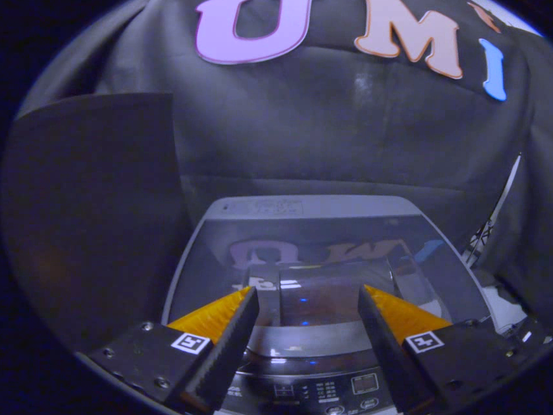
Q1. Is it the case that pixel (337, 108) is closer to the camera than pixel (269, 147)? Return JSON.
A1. {"value": true}

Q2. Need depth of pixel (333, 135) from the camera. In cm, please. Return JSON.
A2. {"value_cm": 42.6}

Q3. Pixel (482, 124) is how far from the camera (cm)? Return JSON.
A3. {"value_cm": 34.1}

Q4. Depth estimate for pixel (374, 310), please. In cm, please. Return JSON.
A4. {"value_cm": 10.4}

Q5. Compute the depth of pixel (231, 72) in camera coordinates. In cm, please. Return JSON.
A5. {"value_cm": 36.4}

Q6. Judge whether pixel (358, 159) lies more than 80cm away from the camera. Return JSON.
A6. {"value": false}

